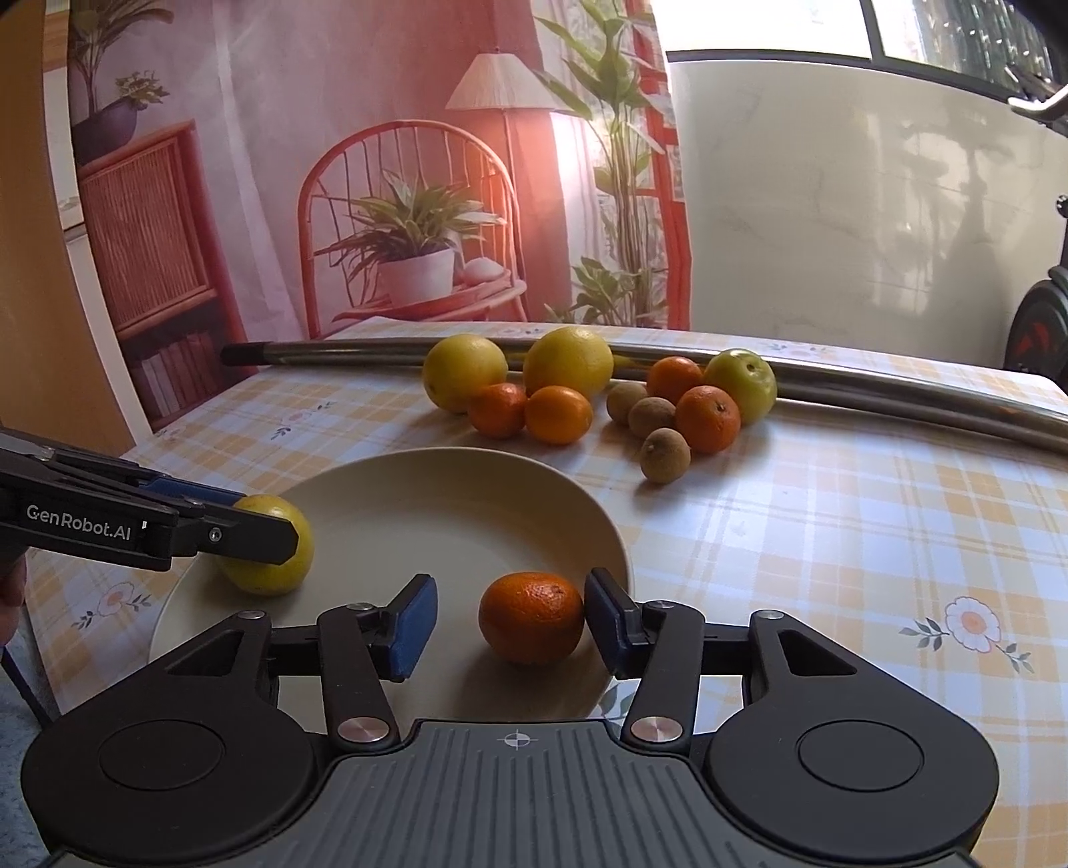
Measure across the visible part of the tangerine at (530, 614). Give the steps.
Real size ~ 2.7 cm
Edges: (530, 571), (530, 665)
Size in the image = 665 - 571 = 94 px
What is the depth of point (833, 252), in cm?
103.3
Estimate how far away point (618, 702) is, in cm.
14.1
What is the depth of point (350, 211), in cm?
70.9
